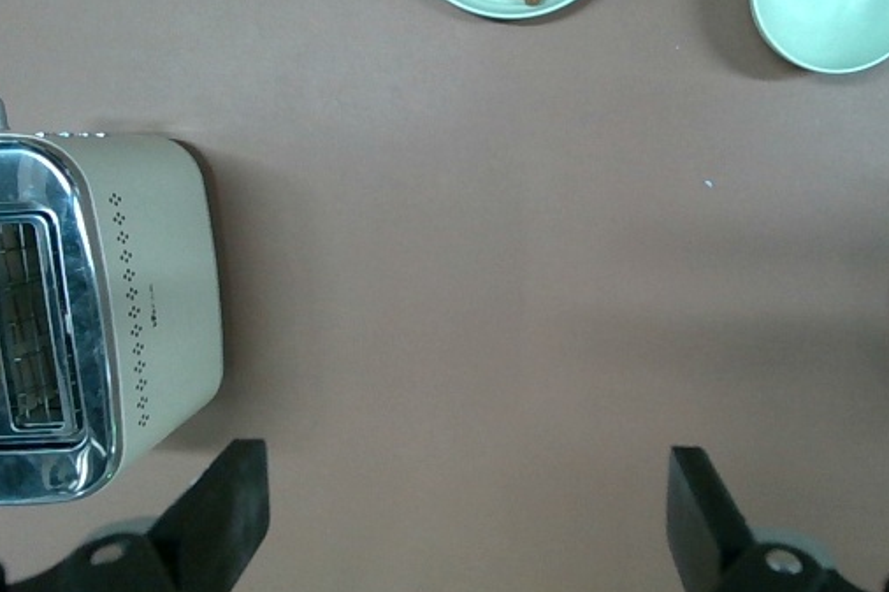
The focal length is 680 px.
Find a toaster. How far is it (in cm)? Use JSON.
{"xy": [78, 234], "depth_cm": 43.6}
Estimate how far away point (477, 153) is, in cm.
59.1
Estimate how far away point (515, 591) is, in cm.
64.2
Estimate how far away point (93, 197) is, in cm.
44.6
